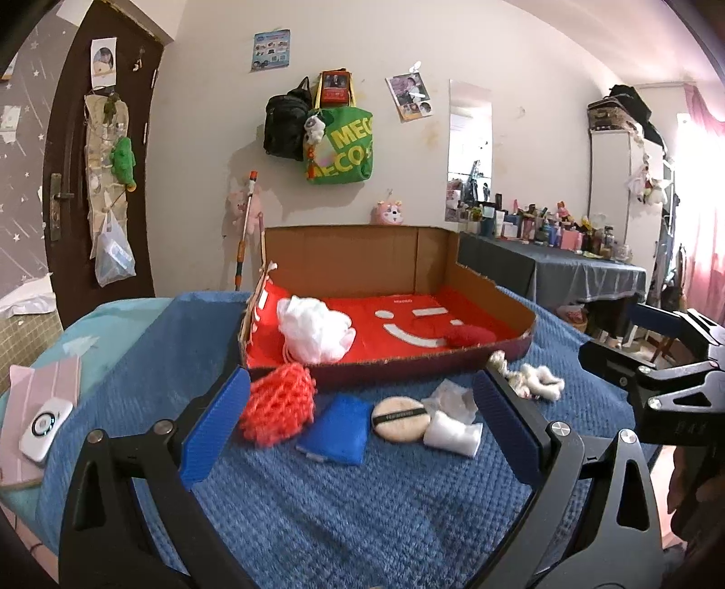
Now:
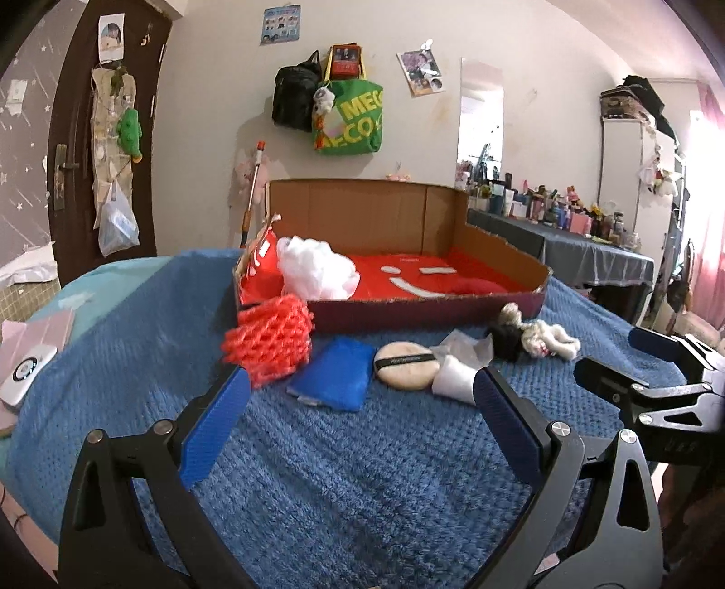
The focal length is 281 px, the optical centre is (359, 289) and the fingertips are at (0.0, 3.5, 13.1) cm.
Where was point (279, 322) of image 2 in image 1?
[287, 391]
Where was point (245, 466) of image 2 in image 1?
[267, 516]
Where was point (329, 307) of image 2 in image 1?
[329, 369]
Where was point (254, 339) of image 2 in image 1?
[266, 407]
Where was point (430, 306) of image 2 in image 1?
[422, 363]
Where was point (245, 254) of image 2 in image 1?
[247, 314]
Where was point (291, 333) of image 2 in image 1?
[297, 400]
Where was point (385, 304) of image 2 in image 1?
[380, 365]
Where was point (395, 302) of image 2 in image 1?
[389, 362]
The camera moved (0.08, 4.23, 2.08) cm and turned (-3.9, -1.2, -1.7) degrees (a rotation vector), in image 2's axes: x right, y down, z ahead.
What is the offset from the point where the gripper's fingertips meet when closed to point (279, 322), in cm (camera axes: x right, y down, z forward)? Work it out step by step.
Match in image 1: (287, 391)
Lens distortion: too large to triangulate
Depth by eye ≈ 19.4 cm
Right of the camera ≈ -5.7 cm
Down from the camera ≈ 2.4 cm
Offset = (right, down, depth) - fingertips = (-5.7, 2.4, 19.4) - (0.0, 3.5, 13.1) = (-5.7, -1.1, 6.3) cm
Would the fingertips close on that exact spot? no
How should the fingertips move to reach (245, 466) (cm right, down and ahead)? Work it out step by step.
Match in image 1: (267, 516)
Lens distortion: too large to triangulate
Depth by eye ≈ 12.7 cm
Right of the camera ≈ -6.6 cm
Down from the camera ≈ 10.2 cm
Offset = (right, down, depth) - fingertips = (-6.6, 10.2, 12.7) - (0.0, 3.5, 13.1) = (-6.6, 6.7, -0.4) cm
Would the fingertips close on that exact spot? no
